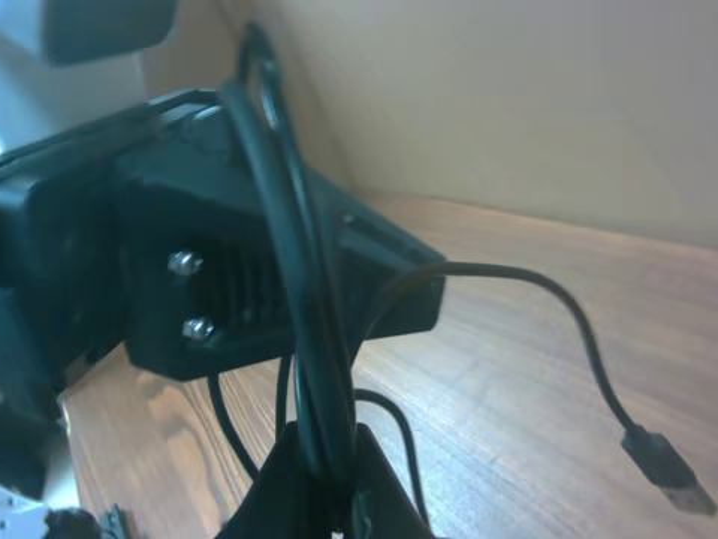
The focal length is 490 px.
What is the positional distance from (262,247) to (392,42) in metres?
0.79

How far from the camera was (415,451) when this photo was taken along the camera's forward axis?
537 mm

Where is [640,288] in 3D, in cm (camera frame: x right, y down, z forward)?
(33.8, 2.2, 60.1)

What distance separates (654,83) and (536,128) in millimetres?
168

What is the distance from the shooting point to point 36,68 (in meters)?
0.11

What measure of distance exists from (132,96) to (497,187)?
0.77m

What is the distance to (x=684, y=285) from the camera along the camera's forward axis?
0.58m

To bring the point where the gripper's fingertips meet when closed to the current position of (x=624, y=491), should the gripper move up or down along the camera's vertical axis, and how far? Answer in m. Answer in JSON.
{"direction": "down", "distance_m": 0.157}

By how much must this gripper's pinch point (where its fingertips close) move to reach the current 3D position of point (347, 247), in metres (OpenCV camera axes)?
(0.003, -0.040, 0.021)

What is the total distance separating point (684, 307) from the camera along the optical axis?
55.6cm

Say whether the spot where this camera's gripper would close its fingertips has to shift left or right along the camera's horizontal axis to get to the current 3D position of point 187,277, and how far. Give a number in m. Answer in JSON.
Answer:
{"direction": "left", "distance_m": 0.037}

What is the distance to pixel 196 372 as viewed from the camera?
5.27 inches

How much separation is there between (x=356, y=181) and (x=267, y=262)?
42.58 inches

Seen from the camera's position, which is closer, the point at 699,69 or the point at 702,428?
the point at 702,428

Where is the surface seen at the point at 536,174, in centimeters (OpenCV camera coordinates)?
(26.9, -14.5, 75.5)

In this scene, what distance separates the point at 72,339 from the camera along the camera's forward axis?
114 millimetres

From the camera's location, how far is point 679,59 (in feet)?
1.71

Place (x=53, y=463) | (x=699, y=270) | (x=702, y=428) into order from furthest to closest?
(x=53, y=463) > (x=699, y=270) > (x=702, y=428)

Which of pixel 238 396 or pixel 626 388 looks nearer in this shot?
pixel 626 388

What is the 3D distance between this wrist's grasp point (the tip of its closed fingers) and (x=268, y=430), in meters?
0.59

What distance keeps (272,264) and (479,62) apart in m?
0.69

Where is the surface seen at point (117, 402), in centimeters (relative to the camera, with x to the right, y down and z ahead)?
(-43.3, 23.7, 84.1)

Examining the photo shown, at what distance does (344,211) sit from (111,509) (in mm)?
669

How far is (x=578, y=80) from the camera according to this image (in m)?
0.61

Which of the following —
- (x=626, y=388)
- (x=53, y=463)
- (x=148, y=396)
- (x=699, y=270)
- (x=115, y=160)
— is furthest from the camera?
(x=53, y=463)

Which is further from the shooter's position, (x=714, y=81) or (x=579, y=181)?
(x=579, y=181)

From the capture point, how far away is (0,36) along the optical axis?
98 mm
